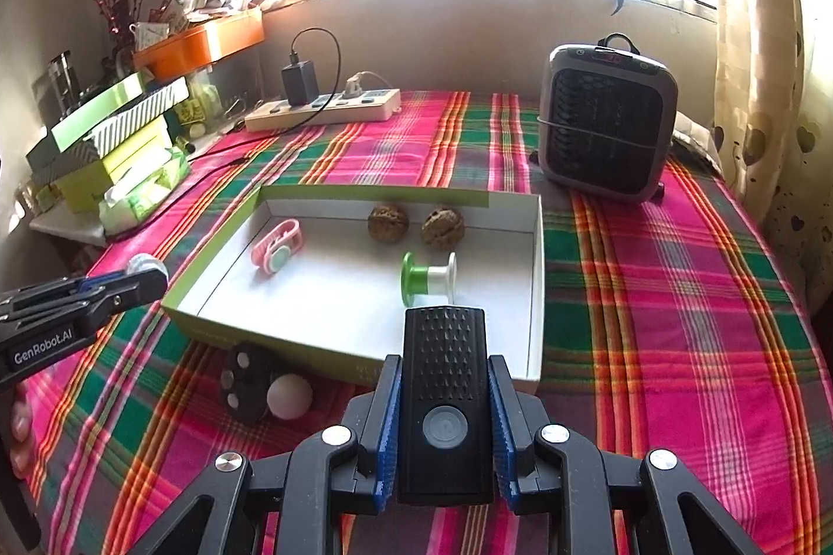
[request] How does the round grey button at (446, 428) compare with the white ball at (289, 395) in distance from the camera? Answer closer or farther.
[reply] Closer.
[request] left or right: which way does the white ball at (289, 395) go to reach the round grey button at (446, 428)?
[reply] Right.
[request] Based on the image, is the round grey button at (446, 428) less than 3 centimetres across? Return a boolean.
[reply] True
